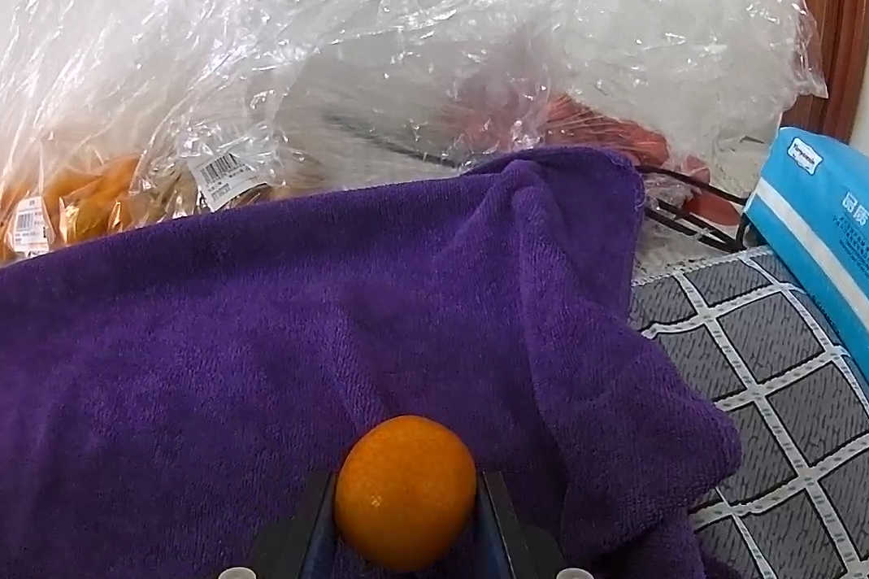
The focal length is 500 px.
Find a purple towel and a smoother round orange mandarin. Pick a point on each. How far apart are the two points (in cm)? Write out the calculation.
Purple towel: at (96, 420), depth: about 16.9 cm
Smoother round orange mandarin: at (407, 481), depth: about 10.3 cm
Offset across the image: about 12.2 cm
Depth offset = 16.9 - 10.3 = 6.6 cm
Distance = sqrt(offset across the image^2 + depth offset^2) = sqrt(12.2^2 + 6.6^2) = 13.9 cm
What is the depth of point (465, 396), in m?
0.16
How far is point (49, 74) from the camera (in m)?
0.22
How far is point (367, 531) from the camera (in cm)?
10.2
